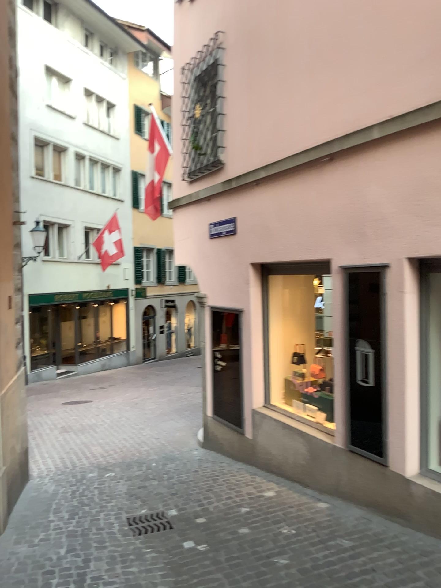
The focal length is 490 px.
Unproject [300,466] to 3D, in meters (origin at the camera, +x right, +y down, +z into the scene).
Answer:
(0.81, 1.78, 5.00)

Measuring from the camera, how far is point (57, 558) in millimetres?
3717

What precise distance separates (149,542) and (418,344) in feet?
8.81

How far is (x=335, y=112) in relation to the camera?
14.5 ft

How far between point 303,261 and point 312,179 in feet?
2.67

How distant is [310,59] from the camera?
4734 mm

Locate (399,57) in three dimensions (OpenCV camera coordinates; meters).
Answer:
(1.38, -1.82, 3.79)

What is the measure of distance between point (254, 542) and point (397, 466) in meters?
1.30

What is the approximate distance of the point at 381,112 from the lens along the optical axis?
3963 mm

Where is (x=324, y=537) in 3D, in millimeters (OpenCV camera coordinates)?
(794, 1900, 3787)

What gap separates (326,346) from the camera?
471 cm

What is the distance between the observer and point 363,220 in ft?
13.7

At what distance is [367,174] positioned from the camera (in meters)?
4.12

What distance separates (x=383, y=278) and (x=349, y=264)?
0.45 m

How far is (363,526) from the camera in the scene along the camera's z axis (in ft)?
12.8

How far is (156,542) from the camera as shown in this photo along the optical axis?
3.97m
